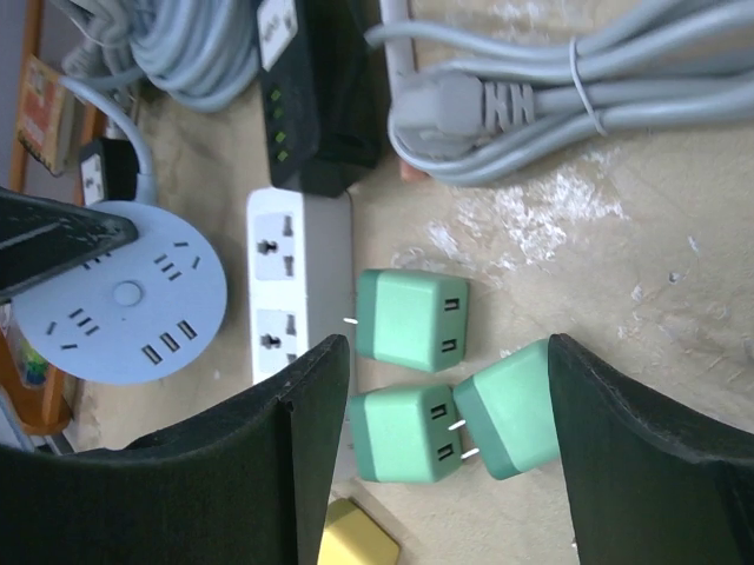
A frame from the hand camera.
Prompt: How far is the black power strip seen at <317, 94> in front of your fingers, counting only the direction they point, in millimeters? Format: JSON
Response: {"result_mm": 112}

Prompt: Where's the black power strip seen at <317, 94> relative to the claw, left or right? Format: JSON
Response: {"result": "left"}

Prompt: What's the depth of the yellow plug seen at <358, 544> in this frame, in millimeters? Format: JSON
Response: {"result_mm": 253}

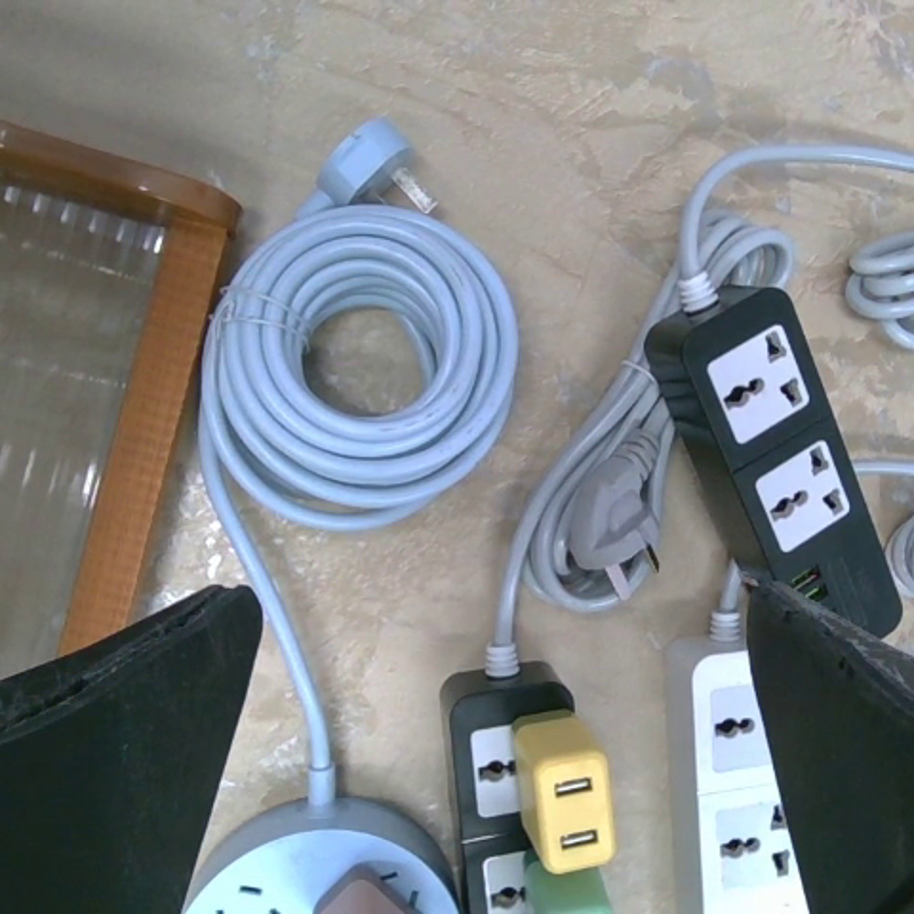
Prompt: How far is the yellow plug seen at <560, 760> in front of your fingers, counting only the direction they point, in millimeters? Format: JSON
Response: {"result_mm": 28}

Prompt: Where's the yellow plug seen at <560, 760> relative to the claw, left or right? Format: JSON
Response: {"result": "right"}

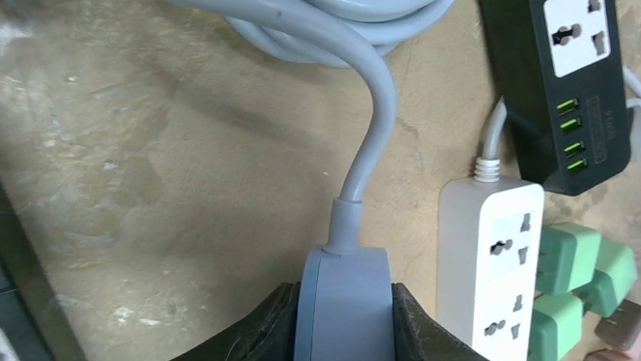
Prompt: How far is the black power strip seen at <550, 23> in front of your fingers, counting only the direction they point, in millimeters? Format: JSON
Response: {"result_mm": 106}

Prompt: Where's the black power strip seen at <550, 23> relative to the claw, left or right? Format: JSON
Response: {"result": "right"}

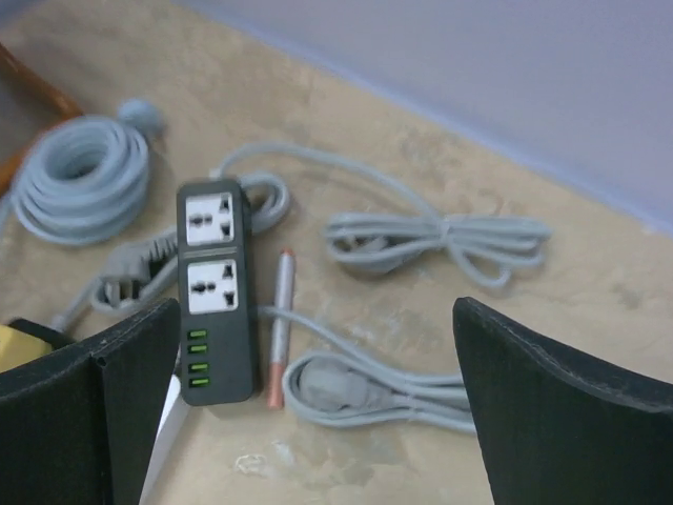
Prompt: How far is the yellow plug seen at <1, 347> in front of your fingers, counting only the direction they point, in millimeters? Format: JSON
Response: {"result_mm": 49}

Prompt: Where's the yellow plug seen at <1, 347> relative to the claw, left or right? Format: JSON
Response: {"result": "left"}

